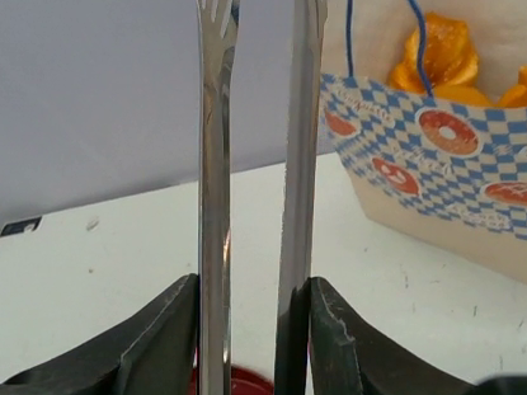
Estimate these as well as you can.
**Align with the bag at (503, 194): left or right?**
right

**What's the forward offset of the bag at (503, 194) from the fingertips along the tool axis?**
19.3 cm

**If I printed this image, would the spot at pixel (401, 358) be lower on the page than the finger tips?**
yes

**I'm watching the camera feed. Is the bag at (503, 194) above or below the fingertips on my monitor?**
above

